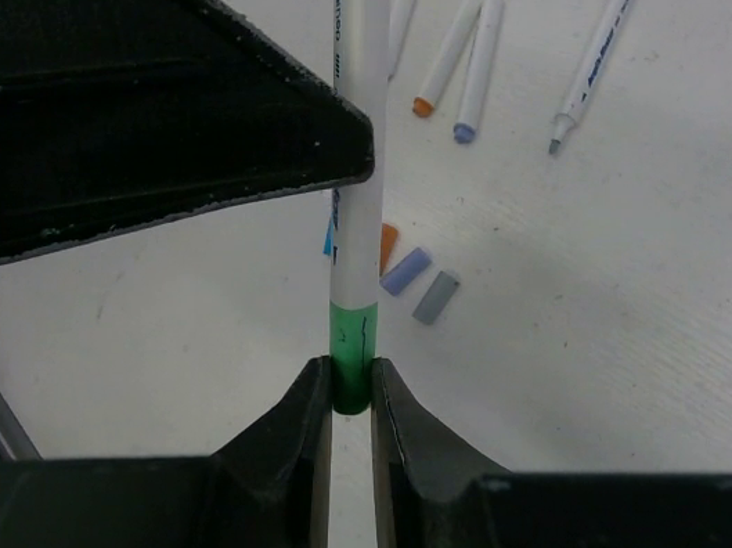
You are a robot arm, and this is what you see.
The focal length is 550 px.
1. If I'm looking through this camera, how far away is point 116,3?
about 8.3 centimetres
2. How far back from point 433,465 is point 370,364 along the optical axis?
about 6.0 centimetres
3. Point 162,107 is how far from the camera?
about 8.9 centimetres
